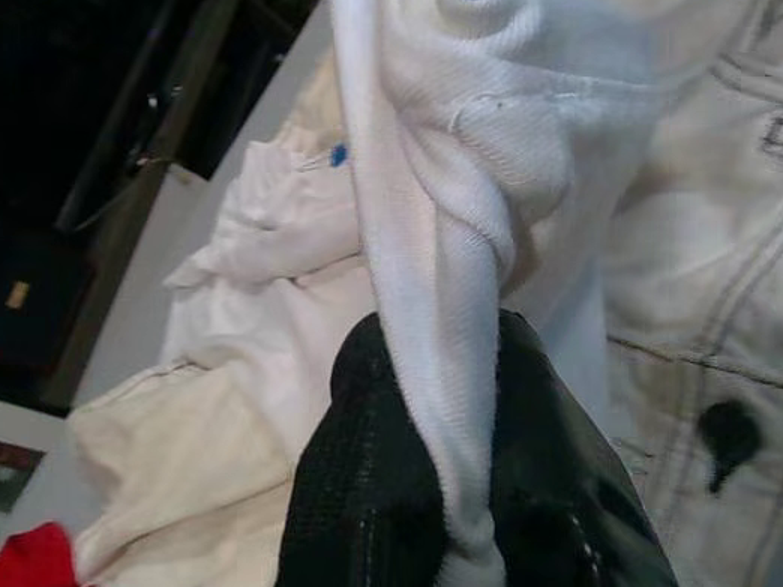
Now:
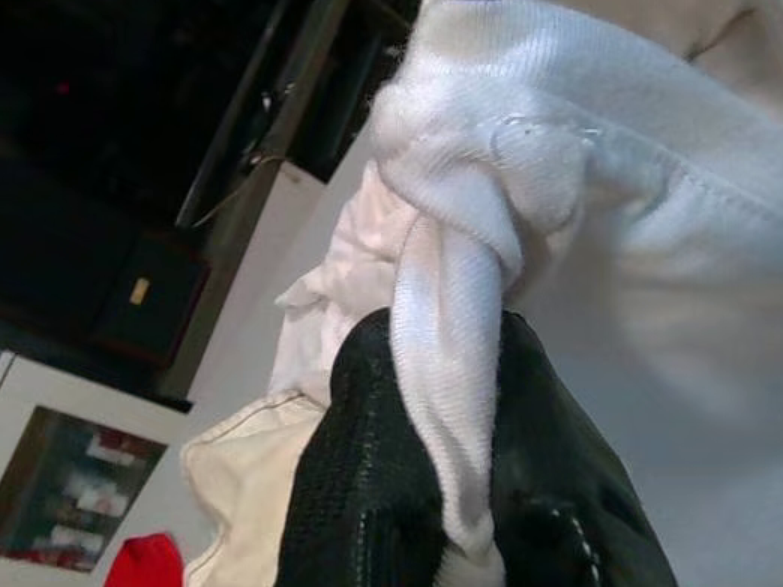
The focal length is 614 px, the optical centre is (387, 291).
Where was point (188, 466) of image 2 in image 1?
[76, 431]
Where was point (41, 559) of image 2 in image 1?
out of view
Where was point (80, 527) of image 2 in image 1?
out of view
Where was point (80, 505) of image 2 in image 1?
out of view
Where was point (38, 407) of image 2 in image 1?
out of view
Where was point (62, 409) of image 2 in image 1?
out of view
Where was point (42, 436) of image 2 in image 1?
out of view
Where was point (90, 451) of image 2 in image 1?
out of view
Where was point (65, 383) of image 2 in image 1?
out of view
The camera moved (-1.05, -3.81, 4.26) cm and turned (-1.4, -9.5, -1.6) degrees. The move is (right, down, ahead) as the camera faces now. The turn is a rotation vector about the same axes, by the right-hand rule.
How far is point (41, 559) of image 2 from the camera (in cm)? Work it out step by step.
Match in image 1: out of view, so can't triangulate
Depth by eye ~ 105.7 cm
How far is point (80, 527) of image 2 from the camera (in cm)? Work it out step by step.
Match in image 1: out of view, so can't triangulate
Depth by eye ~ 112.5 cm
